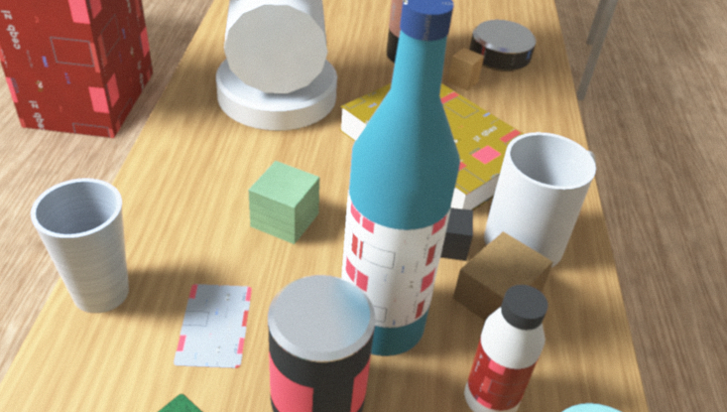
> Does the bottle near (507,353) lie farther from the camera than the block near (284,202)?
no
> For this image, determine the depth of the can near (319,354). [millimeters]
452
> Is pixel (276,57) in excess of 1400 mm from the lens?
no
